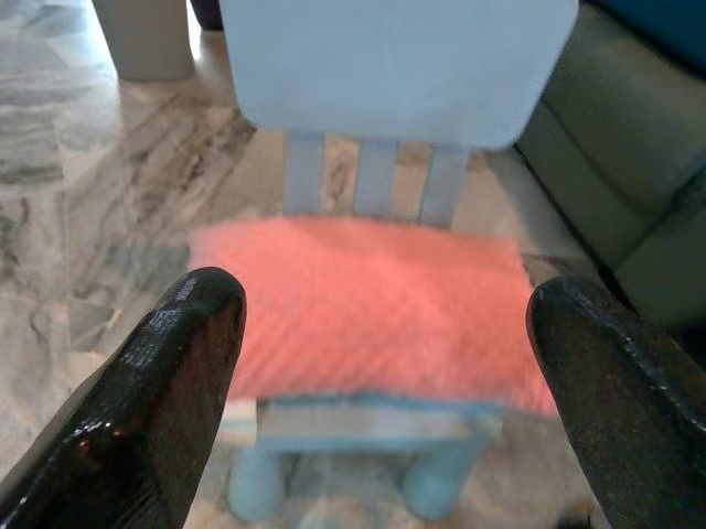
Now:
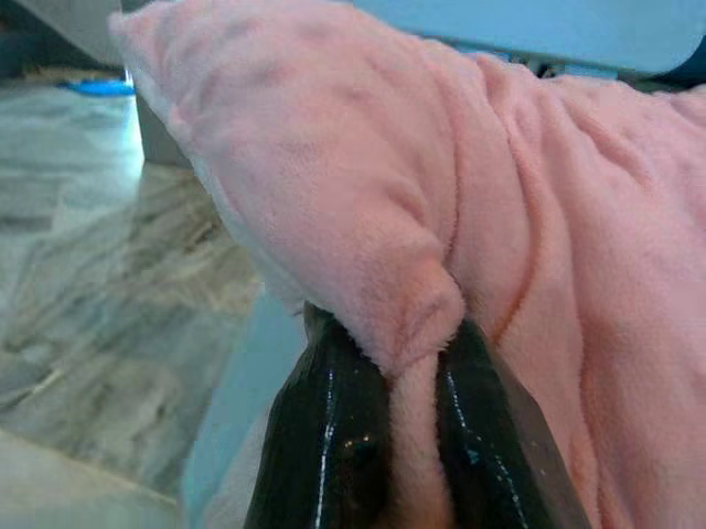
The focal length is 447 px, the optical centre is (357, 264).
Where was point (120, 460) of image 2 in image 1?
hidden
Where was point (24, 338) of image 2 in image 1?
[86, 286]
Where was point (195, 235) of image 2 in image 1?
[187, 170]
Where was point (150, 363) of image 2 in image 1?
hidden
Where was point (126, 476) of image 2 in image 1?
hidden
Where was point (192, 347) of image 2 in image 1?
hidden
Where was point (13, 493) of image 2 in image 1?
hidden
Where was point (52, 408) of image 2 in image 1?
[124, 339]
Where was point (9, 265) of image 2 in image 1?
[45, 219]
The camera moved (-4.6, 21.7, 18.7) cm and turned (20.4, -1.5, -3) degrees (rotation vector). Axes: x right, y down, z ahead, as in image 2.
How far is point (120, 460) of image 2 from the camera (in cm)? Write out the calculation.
In image 1: hidden, so can't triangulate
Depth ≈ 49.8 cm
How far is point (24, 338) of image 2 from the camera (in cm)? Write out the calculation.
In image 1: (86, 286)
Lens distortion: small
Without the rotation = (86, 286) rotated by (-20.4, 1.5, 3) degrees = (76, 438)
Parallax in y = 438 − 338 = 100 px
Pixels from centre = 438 − 264 = 174 px
Depth = (focal length × move down − pixels from centre × move ahead) ÷ parallax = (447 × 21.7 − 174 × 18.7) ÷ 100 = (9699.9 − 3253.8) ÷ 100 = 6446.1 ÷ 100 = 64.5 cm
